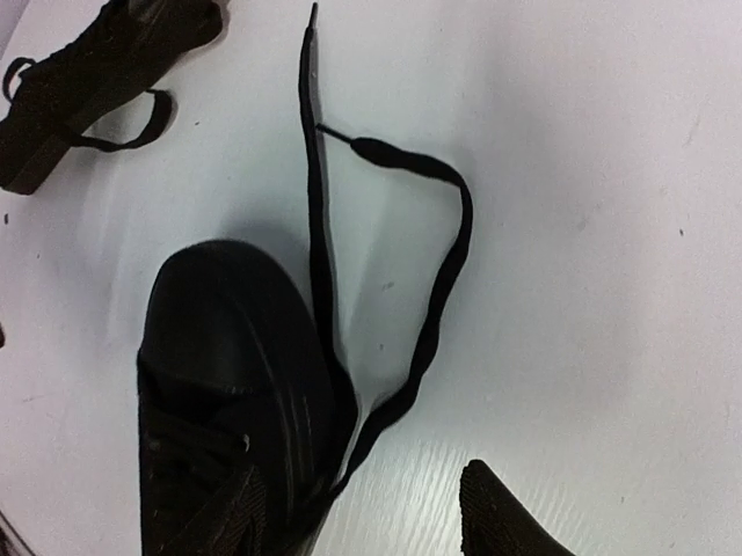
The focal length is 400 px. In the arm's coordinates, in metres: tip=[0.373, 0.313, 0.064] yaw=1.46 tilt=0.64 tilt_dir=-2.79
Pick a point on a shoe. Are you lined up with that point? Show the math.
Shoe: pixel (132, 43)
Where the gripper would land if lowered vertically: (416, 421)
Offset right in the image ≈ -0.149 m
Offset up in the image ≈ 0.197 m
Image right, in the arm's axes = (cos(yaw), sin(yaw)) = (cos(1.46), sin(1.46)) = (0.111, 0.994)
Image up, in the arm's axes = (-sin(yaw), cos(yaw)) = (-0.994, 0.111)
Move = offset right * image right + offset up * image up = -0.149 * (0.111, 0.994) + 0.197 * (-0.994, 0.111) = (-0.212, -0.126) m
New position = tip + move = (0.373, 0.313) + (-0.212, -0.126) = (0.161, 0.187) m
Distance to move = sqrt((-0.212)^2 + (-0.126)^2) = 0.247 m
Lined up (within 0.02 m)? 0.247 >= 0.02, so no
